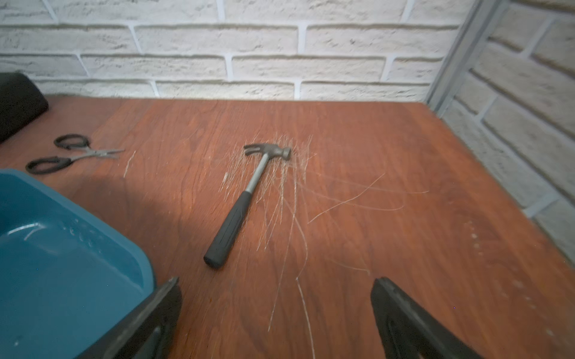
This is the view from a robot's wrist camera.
> Is the gripper going to be short of the hammer even after moving 4.6 cm in the direction it points?
Yes
> distance left right from fingers to the hammer? Reply in plain English.
Estimate: 5.6 cm left.
